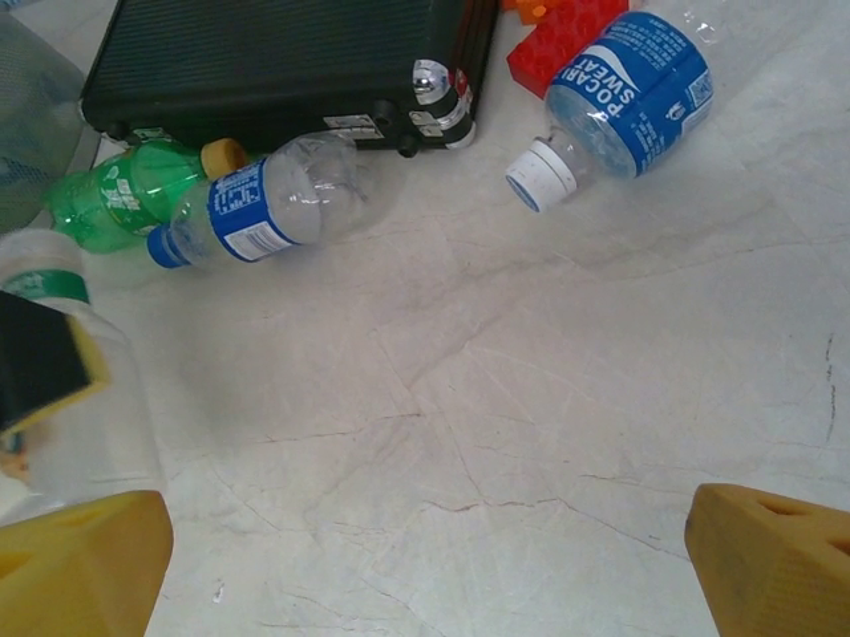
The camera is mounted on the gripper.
Input: If paper is unrolled rightward across the image from beyond both, which of the green bottle at x=128, y=201 or the red toy brick at x=565, y=33 vanishes under it first?
Output: the green bottle
Input: If this were one lens of a stereo pair, which would show the larger disparity between left and right images: the green bottle at x=128, y=201 or the Pocari Sweat bottle at x=626, y=94?
Output: the Pocari Sweat bottle
Input: Which side should I shove the Pocari Sweat bottle at x=626, y=94 from, right or left, so it slides out of the frame across the more distant side edge?
Output: right
